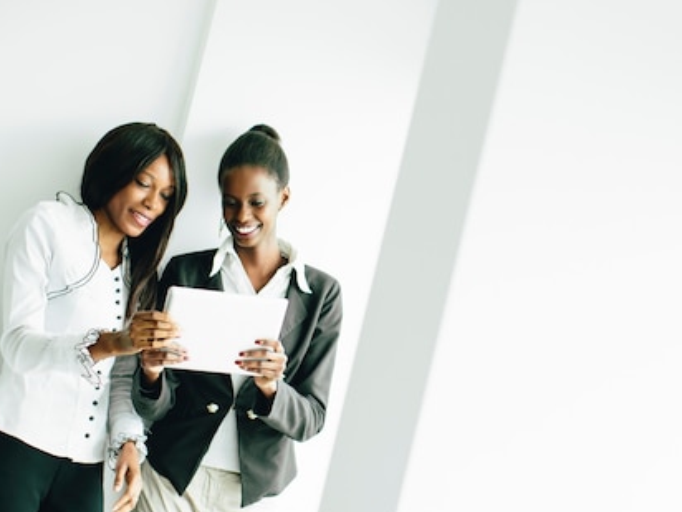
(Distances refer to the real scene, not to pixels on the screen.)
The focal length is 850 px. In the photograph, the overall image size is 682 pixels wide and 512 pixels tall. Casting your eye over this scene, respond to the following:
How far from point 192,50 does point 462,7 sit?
5.22 ft

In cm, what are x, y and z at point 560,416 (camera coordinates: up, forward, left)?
(-22, 117, -31)

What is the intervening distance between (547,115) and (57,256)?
4.62ft

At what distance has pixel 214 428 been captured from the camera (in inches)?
90.2

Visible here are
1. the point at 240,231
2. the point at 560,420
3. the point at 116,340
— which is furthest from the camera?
the point at 240,231

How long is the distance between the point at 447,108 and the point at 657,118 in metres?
0.31

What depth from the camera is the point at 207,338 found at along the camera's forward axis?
1980 mm

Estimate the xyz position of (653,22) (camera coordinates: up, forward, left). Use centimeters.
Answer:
(33, 118, -44)

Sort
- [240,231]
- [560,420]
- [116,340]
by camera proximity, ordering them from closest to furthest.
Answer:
1. [560,420]
2. [116,340]
3. [240,231]

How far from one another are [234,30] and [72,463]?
4.25 feet

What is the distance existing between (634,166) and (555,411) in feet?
1.20

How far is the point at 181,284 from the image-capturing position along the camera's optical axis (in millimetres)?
2404

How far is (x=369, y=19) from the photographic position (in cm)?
275

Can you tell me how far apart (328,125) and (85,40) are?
748 millimetres

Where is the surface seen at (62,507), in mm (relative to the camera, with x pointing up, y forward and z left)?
(-615, 2146, 678)

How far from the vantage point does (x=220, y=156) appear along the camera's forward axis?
2.57 meters

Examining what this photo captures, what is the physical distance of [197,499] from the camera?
2.35 meters

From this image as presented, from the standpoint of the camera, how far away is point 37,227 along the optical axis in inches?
83.3

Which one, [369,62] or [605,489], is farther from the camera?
[369,62]

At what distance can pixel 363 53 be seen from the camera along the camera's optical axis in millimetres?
2748

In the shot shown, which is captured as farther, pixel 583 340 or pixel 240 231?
pixel 240 231

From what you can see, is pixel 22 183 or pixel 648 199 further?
pixel 22 183

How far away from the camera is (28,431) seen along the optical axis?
2.08 meters
